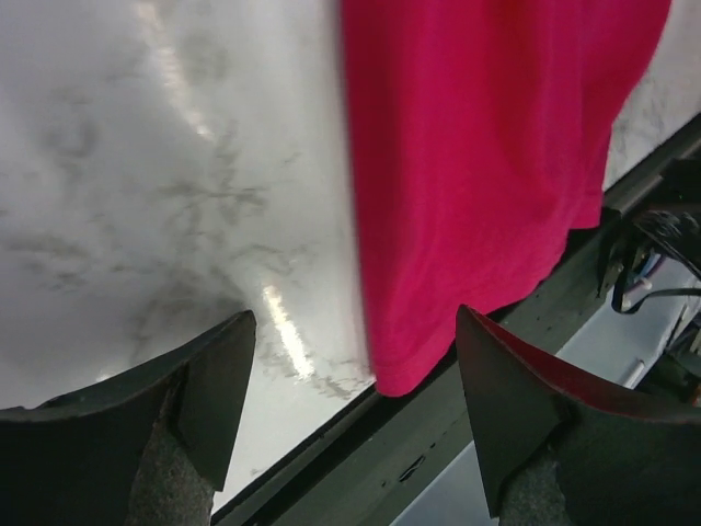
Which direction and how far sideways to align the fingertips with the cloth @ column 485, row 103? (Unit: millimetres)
54mm to the right

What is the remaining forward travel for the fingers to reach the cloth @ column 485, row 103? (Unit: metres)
roughly 0.078m

